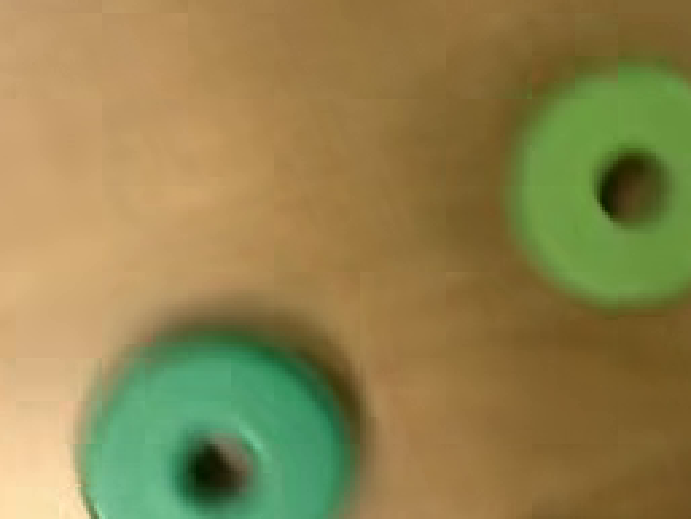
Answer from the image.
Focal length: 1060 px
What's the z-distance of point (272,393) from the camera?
approx. 22.1 cm
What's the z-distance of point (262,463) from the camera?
approx. 22.1 cm
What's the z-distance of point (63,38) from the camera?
approx. 23.5 cm
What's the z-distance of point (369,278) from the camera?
approx. 23.9 cm
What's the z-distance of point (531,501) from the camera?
approx. 24.3 cm
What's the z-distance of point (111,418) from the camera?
approx. 22.0 cm
